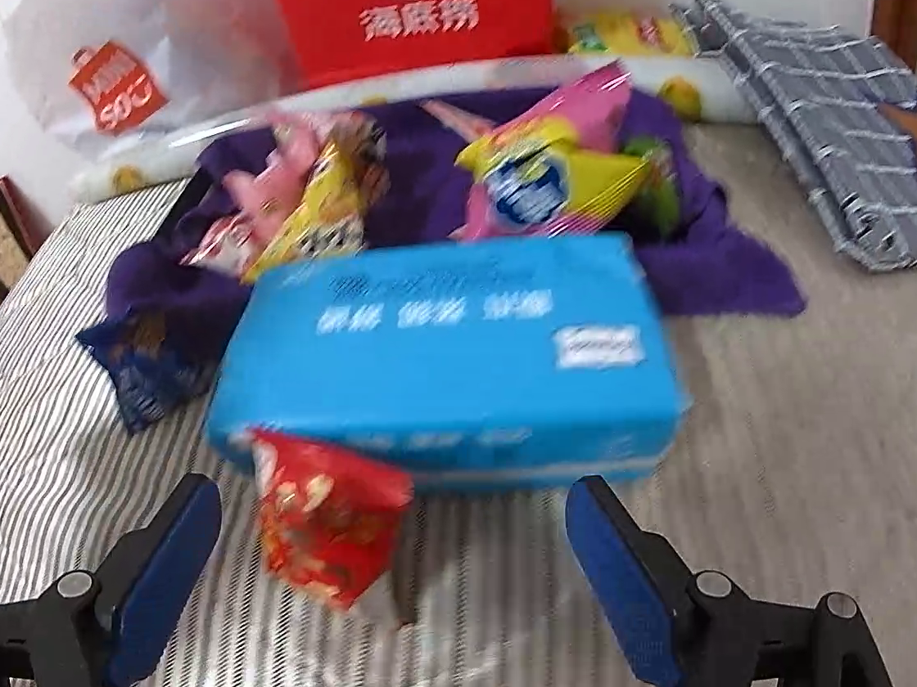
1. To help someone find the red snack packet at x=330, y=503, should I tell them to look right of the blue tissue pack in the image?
no
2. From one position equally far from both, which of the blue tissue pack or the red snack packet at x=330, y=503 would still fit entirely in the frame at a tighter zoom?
the red snack packet
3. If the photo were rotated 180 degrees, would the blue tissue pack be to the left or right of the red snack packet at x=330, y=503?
left
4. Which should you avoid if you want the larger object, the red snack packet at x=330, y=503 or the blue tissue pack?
the red snack packet
